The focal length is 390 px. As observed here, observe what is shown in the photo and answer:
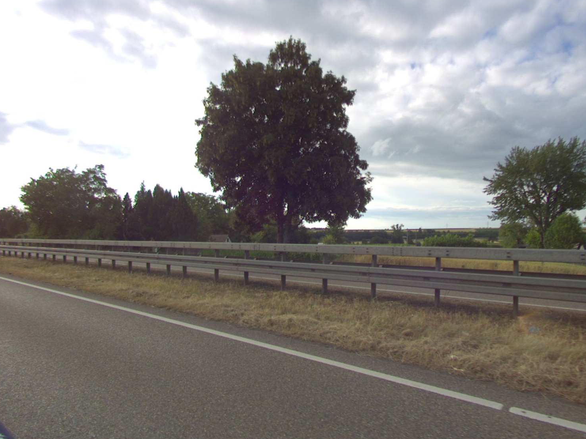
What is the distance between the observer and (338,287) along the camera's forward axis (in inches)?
404

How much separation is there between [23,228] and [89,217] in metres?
23.3

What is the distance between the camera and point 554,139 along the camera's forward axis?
49.4 metres

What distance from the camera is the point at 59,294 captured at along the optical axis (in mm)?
9558

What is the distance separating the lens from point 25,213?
57453mm

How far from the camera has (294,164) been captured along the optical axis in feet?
71.3

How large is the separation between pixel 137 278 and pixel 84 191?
4217cm

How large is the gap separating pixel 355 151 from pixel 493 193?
37916 mm

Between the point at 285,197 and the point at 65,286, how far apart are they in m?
15.8

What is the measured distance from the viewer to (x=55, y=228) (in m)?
55.3

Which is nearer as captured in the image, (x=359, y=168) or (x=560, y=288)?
(x=560, y=288)

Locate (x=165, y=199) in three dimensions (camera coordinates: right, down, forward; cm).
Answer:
(-1606, -243, 4989)

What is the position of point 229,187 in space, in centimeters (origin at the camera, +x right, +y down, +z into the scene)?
(-451, -224, 2832)

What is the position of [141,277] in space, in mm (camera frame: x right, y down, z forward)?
(-4988, 1862, 13037)

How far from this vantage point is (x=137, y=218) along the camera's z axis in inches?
2143

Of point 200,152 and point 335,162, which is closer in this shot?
point 335,162

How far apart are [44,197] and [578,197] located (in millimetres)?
67921

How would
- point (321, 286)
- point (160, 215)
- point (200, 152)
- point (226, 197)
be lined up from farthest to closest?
1. point (160, 215)
2. point (226, 197)
3. point (200, 152)
4. point (321, 286)

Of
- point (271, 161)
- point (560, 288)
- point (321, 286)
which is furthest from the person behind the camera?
point (271, 161)

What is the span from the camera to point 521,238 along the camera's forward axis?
78.7 meters

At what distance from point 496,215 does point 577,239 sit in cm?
1637

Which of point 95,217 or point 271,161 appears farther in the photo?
point 95,217

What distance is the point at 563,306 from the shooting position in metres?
7.50
